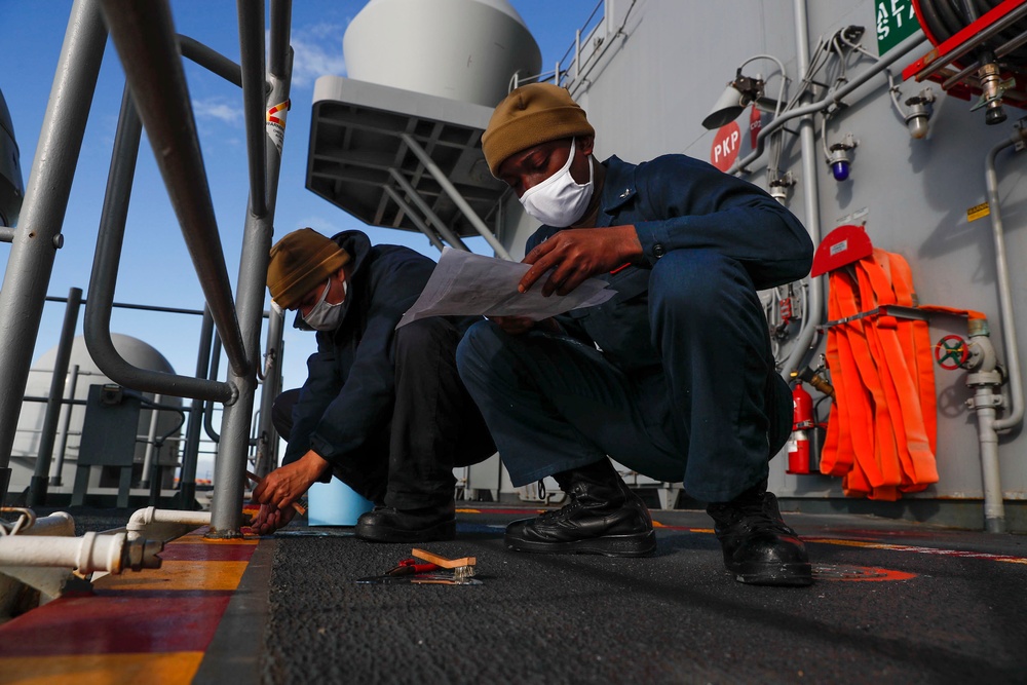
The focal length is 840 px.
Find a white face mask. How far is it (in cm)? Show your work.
Position in the image: (560, 196)
Endpoints: (534, 217), (594, 168)
Size in pixels = √((594 - 534)² + (217 - 168)²) = 77 px
True size ≈ 16.7 cm
Depth = focal length × true size / size in pixels = 840 × 16.7 / 77 = 182.2 cm
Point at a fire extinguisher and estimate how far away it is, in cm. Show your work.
Position in the image: (800, 430)
Endpoints: (798, 472), (801, 381)
Size in pixels = √((801 - 798)² + (472 - 381)²) = 91 px
True size ≈ 38.9 cm
Depth = focal length × true size / size in pixels = 840 × 38.9 / 91 = 359.1 cm
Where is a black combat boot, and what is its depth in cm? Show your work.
Position in the image: (588, 518)
Endpoints: (506, 531), (648, 509)
Size in pixels = √((648 - 506)² + (531 - 509)²) = 144 px
True size ≈ 30.5 cm
Depth = focal length × true size / size in pixels = 840 × 30.5 / 144 = 177.9 cm
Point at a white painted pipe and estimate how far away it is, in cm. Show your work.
Position in the image: (163, 519)
Endpoints: (125, 526), (210, 515)
Size in pixels = √((210 - 125)² + (526 - 515)²) = 86 px
True size ≈ 17.5 cm
Depth = focal length × true size / size in pixels = 840 × 17.5 / 86 = 170.9 cm
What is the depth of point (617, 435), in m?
1.811
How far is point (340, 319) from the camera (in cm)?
222.4
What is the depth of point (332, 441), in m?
1.931
